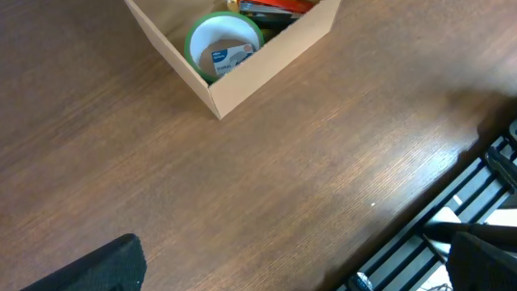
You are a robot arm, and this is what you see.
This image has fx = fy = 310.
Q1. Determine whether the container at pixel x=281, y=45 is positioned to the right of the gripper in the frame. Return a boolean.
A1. False

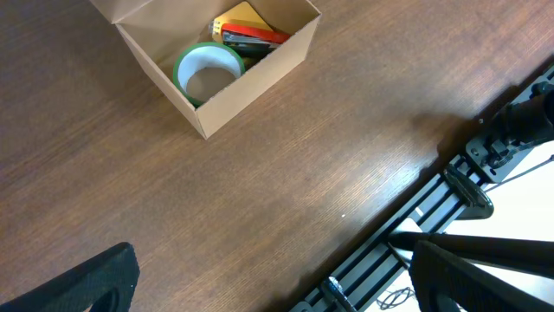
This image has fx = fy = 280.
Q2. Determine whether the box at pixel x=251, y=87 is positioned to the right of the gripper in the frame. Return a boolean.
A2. False

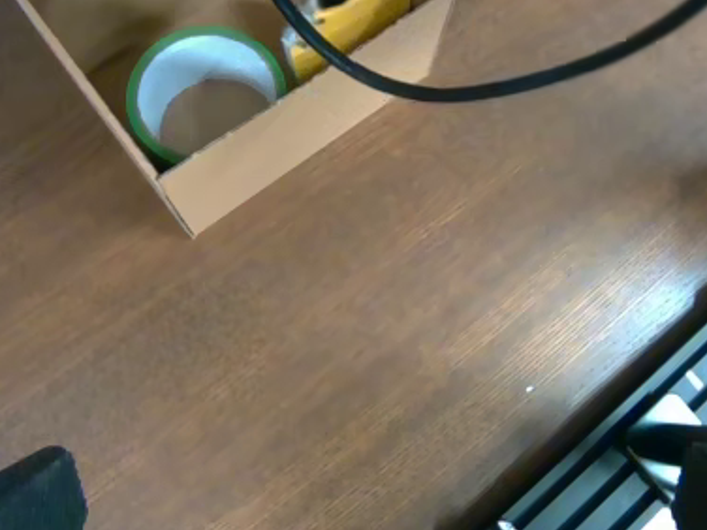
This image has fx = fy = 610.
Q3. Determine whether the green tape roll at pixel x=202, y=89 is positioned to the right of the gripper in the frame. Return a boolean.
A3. False

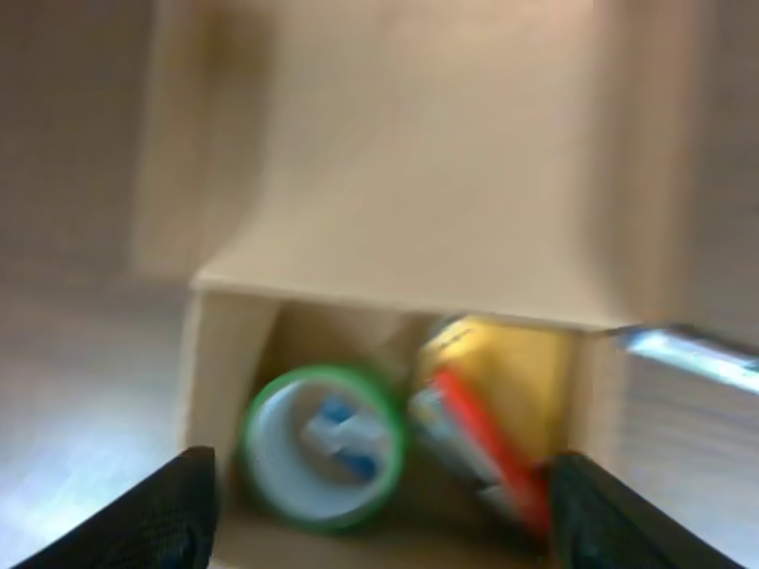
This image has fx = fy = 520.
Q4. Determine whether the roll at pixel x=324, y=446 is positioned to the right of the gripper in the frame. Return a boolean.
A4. False

